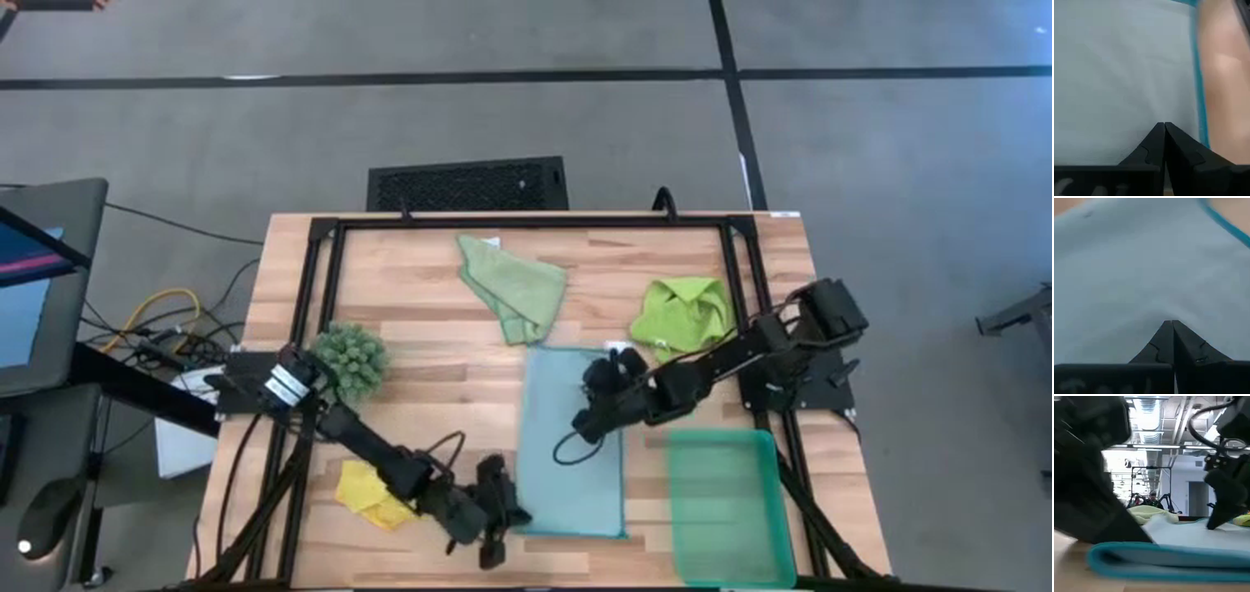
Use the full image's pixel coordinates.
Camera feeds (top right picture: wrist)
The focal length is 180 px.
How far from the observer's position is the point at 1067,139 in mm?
88

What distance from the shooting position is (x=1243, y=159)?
115mm

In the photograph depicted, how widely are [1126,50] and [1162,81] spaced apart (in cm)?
3.6

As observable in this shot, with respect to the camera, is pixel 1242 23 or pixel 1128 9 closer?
pixel 1128 9

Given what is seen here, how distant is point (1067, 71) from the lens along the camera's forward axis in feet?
0.35

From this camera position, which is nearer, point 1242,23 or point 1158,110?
point 1158,110

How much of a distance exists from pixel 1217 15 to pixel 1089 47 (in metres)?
0.16

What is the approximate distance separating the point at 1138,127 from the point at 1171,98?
33 mm

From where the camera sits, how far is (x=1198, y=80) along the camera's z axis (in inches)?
5.50

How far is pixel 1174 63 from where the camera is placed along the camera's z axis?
0.462ft

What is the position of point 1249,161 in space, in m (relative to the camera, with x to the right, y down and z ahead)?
(0.063, 0.042, 0.116)

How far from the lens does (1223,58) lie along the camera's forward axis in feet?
0.55

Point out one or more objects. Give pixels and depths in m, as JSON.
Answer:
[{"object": "teal hem", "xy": [1201, 109], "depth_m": 0.126}]

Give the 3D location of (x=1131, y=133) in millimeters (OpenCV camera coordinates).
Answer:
(-12, 21, 103)

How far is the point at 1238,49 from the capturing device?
0.603ft

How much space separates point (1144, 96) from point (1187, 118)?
0.03 metres

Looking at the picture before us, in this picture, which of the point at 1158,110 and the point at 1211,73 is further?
the point at 1211,73

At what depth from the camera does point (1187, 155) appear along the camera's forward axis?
0.06 metres
